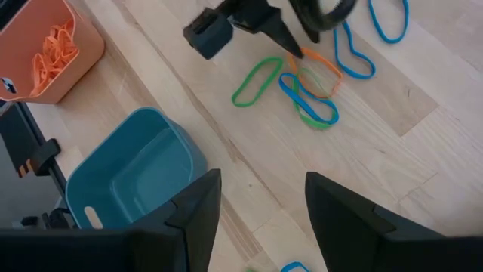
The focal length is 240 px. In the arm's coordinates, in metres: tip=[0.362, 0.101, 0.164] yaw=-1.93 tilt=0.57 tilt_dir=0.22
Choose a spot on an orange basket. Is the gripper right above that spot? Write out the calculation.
Orange basket: pixel (42, 13)
Spot straight below the gripper: (302, 170)
Error right in the picture: about -0.358 m
Error up in the picture: about 0.222 m
Picture right, in the arm's axes = (cos(yaw), sin(yaw)) = (cos(-1.93), sin(-1.93)) = (-0.352, -0.936)
Picture up, in the arm's axes = (-sin(yaw), cos(yaw)) = (0.936, -0.352)
Move = error right * picture right + error up * picture up = -0.358 * (-0.352, -0.936) + 0.222 * (0.936, -0.352) = (0.334, 0.257) m
Goal = tip + move = (0.362, 0.101) + (0.334, 0.257) = (0.696, 0.358) m
Distance to move = sqrt(0.334^2 + 0.257^2) = 0.421 m
Lined up (within 0.02 m)? 0.421 >= 0.02, so no
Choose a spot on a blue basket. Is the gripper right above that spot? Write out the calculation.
Blue basket: pixel (146, 162)
Spot straight below the gripper: (302, 170)
Error right in the picture: about -0.199 m
Error up in the picture: about 0.009 m
Picture right, in the arm's axes = (cos(yaw), sin(yaw)) = (cos(-1.93), sin(-1.93)) = (-0.352, -0.936)
Picture up, in the arm's axes = (-sin(yaw), cos(yaw)) = (0.936, -0.352)
Move = error right * picture right + error up * picture up = -0.199 * (-0.352, -0.936) + 0.009 * (0.936, -0.352) = (0.078, 0.183) m
Goal = tip + move = (0.362, 0.101) + (0.078, 0.183) = (0.440, 0.284) m
Distance to move = sqrt(0.078^2 + 0.183^2) = 0.199 m
Lined up (within 0.02 m)? 0.199 >= 0.02, so no
